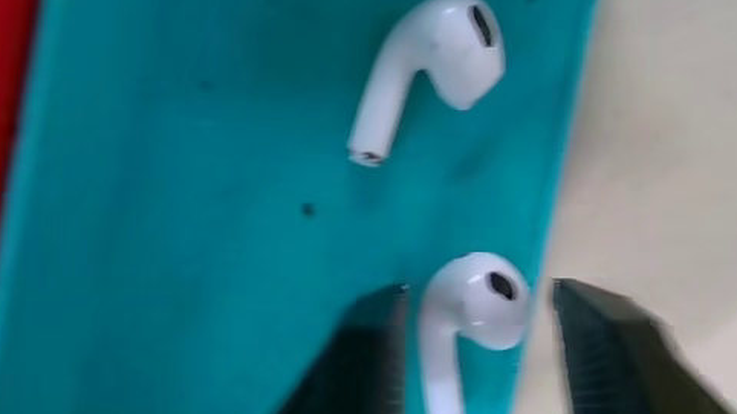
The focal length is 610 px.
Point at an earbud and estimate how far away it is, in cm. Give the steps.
Position in the image: (476, 298)
Endpoints: (422, 387), (508, 263)
Span in pixels = sqrt((508 - 422)**2 + (387 - 263)**2) = 151 px
Physical span ~ 2.9 cm
Depth = focal length * physical span / span in pixels = 610 * 2.9 / 151 = 11.7 cm
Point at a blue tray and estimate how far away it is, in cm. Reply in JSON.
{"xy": [282, 14], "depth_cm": 10.4}
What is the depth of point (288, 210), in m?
0.108
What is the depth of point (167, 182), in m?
0.091
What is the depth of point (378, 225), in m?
0.114
